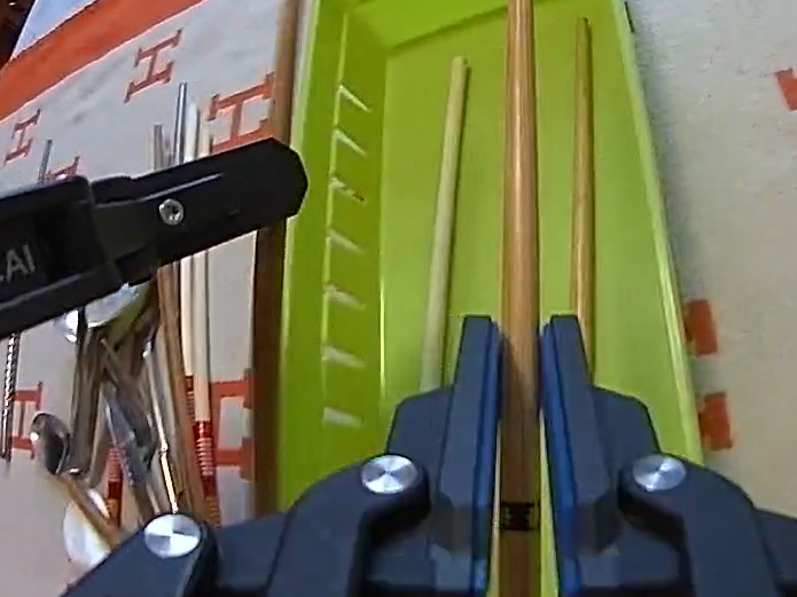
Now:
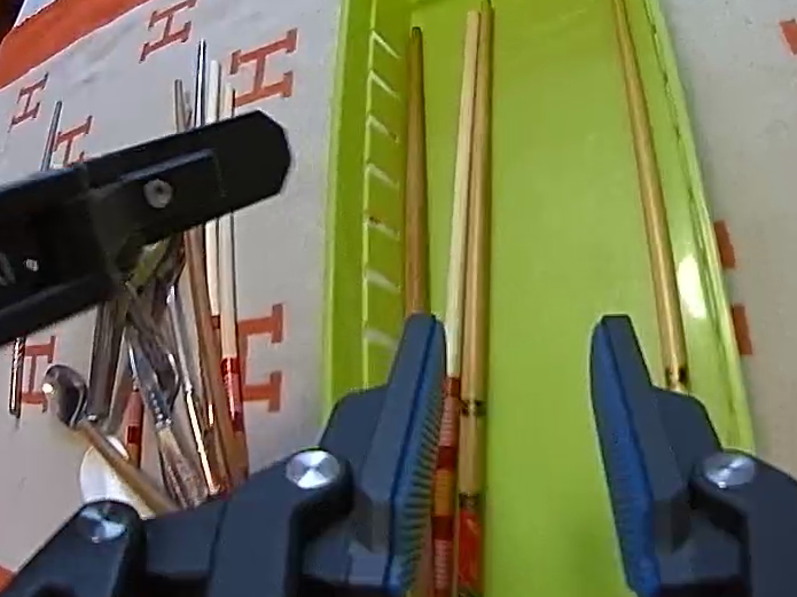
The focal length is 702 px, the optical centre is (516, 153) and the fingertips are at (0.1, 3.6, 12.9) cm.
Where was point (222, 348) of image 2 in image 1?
[195, 411]
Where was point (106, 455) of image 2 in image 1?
[85, 510]
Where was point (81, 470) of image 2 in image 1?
[65, 521]
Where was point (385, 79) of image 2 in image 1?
[352, 136]
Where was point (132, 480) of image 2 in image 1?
[109, 537]
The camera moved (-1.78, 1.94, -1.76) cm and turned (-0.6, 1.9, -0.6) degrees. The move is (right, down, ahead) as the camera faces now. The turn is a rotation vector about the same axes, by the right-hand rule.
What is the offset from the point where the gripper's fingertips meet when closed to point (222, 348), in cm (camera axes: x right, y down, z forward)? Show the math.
Match in image 1: (195, 411)
Lens distortion: too large to triangulate
Estimated depth ≈ 27.1 cm
Right of the camera ≈ -12.5 cm
Down from the camera ≈ 8.3 cm
Offset = (right, down, depth) - fingertips = (-12.5, 8.3, 27.1) - (0.1, 3.6, 12.9) = (-12.6, 4.7, 14.2) cm
Between the fingers? no
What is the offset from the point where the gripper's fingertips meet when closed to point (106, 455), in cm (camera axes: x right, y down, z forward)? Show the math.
Match in image 1: (85, 510)
Lens distortion: too large to triangulate
Estimated depth ≈ 24.9 cm
Right of the camera ≈ -18.0 cm
Down from the camera ≈ 13.3 cm
Offset = (right, down, depth) - fingertips = (-18.0, 13.3, 24.9) - (0.1, 3.6, 12.9) = (-18.1, 9.7, 12.0) cm
Between the fingers? no
